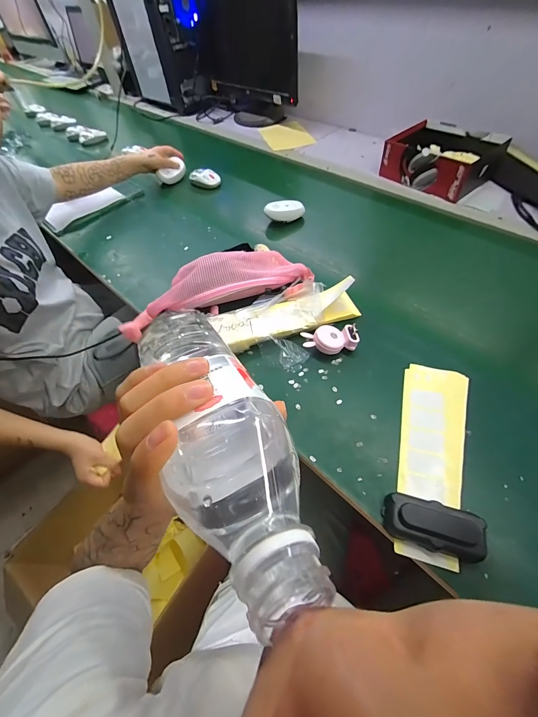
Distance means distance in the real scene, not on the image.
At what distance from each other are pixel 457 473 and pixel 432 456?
3.5cm

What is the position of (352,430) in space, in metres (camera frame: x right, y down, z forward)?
(0.124, 0.106, 0.444)

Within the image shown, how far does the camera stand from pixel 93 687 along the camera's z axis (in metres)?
0.17

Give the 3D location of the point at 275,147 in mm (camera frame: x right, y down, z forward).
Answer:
(22, -742, 1054)

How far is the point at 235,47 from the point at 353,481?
1.39m

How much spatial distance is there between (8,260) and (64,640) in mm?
616

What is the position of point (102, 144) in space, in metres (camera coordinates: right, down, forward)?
(-0.675, -0.870, 1.219)

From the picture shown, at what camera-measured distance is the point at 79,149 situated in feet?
4.04

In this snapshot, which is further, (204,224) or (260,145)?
(260,145)

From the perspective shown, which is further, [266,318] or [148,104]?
[148,104]

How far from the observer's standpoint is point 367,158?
36.84 inches

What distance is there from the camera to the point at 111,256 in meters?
0.75

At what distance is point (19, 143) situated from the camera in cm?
122.3

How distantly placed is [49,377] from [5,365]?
3.08 inches

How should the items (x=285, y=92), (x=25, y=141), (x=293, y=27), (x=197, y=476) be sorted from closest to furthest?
1. (x=197, y=476)
2. (x=293, y=27)
3. (x=285, y=92)
4. (x=25, y=141)

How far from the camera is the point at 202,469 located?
0.17m

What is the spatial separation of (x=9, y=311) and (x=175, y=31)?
1231 millimetres

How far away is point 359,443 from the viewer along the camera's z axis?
1.413ft

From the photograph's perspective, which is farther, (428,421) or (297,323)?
(297,323)

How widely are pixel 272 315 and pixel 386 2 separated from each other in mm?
1052

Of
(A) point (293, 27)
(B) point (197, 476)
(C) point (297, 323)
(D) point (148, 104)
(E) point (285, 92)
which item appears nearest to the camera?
(B) point (197, 476)

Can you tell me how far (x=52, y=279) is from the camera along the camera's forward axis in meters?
0.74

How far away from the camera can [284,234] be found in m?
0.78
